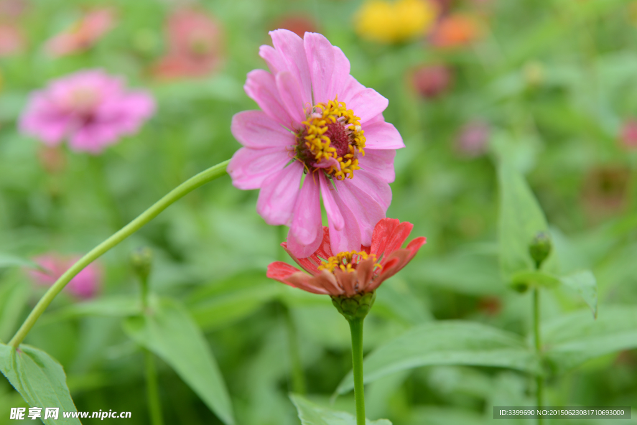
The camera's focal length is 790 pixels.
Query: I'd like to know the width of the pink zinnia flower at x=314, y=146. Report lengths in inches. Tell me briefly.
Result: About 2.2 inches.
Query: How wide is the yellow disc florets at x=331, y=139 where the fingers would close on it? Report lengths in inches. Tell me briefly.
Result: Maybe 0.7 inches.
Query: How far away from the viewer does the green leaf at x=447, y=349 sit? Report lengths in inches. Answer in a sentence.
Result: The green leaf at x=447, y=349 sits about 9.2 inches away.
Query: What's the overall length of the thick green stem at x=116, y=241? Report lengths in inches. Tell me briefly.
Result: Somewhere around 2.7 inches.
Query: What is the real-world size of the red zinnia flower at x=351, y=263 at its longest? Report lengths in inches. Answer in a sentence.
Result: It measures roughly 1.5 inches.
